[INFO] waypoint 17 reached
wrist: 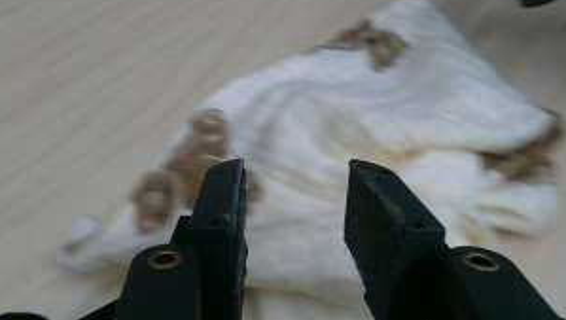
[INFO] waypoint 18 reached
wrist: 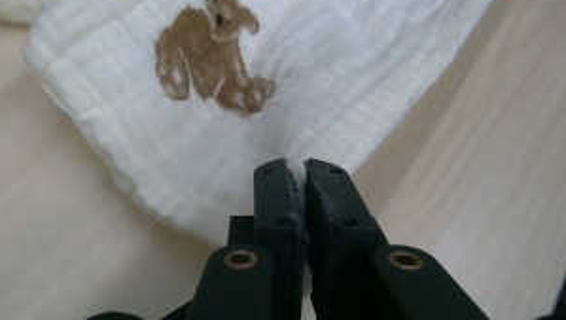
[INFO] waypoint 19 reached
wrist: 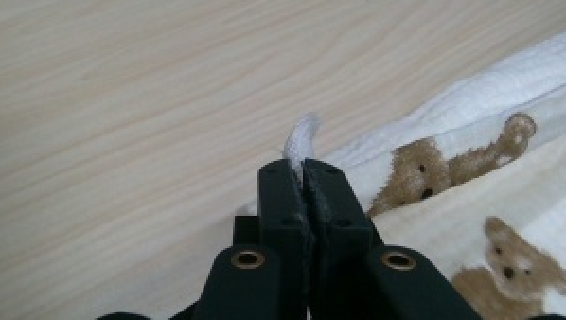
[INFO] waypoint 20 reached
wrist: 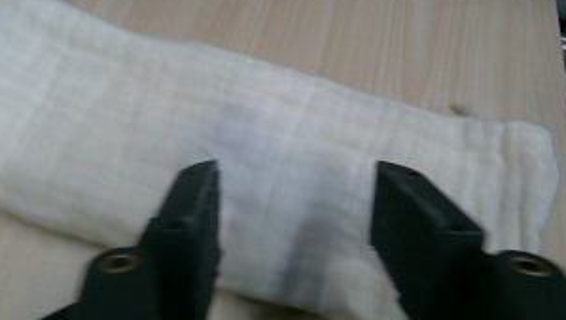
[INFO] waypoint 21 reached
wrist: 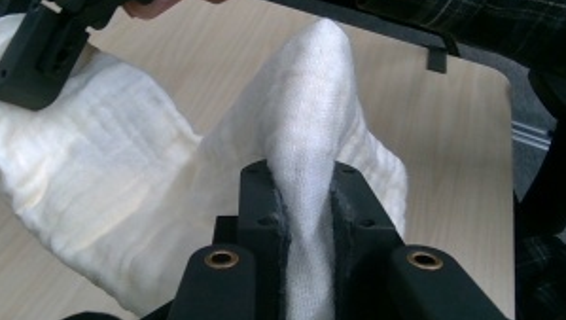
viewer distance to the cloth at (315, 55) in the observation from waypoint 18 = 18.7 cm
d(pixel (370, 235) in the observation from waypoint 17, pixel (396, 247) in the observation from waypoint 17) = 1.3 cm
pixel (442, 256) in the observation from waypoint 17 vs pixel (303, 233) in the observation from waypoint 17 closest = pixel (442, 256) in the observation from waypoint 17
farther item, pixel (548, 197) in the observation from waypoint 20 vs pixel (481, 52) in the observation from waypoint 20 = pixel (481, 52) in the observation from waypoint 20
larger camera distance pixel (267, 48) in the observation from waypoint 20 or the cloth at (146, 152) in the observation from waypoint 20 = pixel (267, 48) in the observation from waypoint 20
